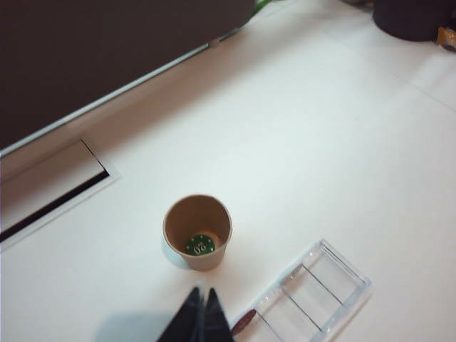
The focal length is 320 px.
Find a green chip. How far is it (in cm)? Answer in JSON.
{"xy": [200, 245], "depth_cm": 42.3}
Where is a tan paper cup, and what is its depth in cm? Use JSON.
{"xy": [198, 214], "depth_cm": 40.0}
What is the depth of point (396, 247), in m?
0.43
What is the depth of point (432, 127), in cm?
54.1
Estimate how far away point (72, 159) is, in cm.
50.3
